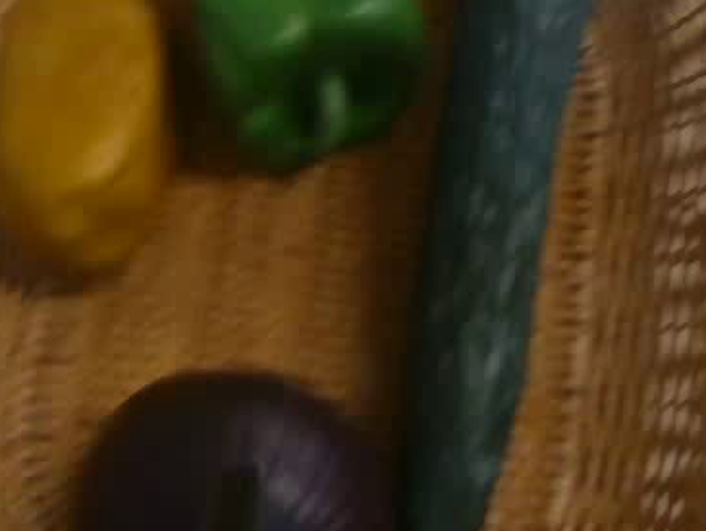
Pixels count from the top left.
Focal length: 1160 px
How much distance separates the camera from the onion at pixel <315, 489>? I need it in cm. 27.2
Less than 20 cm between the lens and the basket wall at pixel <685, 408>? No
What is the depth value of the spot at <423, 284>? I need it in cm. 32.4
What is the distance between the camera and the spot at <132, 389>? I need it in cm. 33.7
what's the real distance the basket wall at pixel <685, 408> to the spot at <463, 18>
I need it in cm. 12.3
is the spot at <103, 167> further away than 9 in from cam Yes
